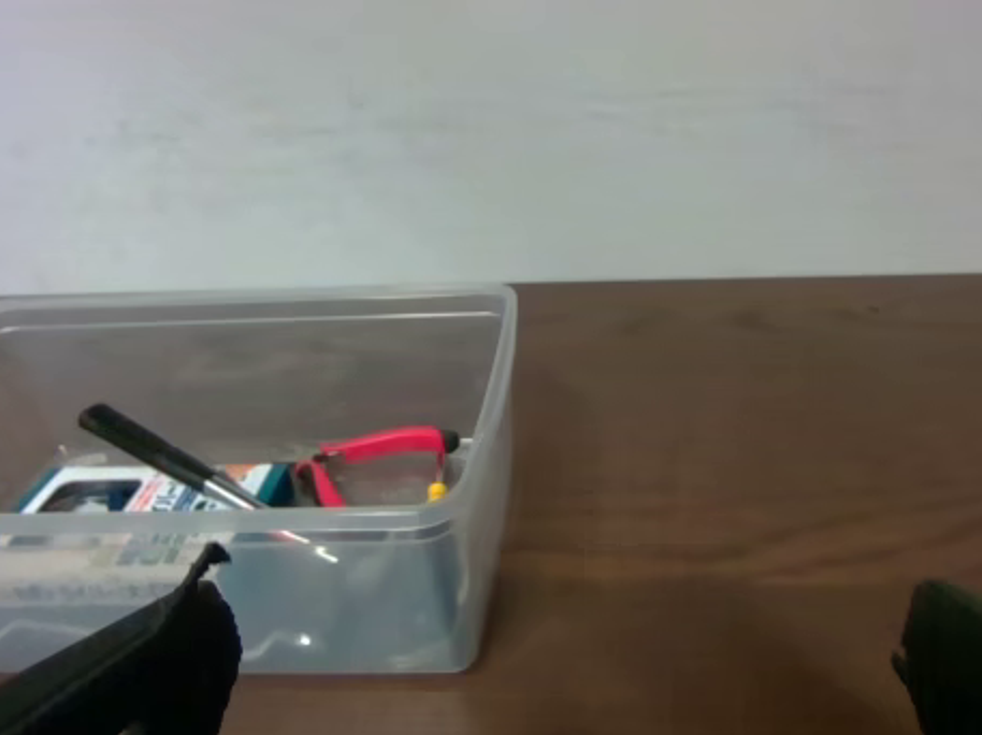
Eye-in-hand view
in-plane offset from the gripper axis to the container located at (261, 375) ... 18.0 cm left, 9.4 cm down.
